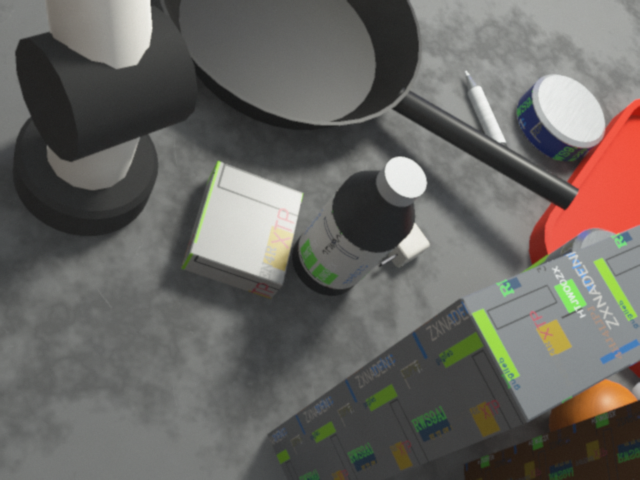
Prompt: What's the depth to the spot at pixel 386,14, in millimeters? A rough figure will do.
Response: Approx. 737mm.

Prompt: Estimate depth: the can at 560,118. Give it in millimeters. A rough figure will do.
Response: Approx. 751mm.

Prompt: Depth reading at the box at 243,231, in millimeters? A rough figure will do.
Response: Approx. 573mm.

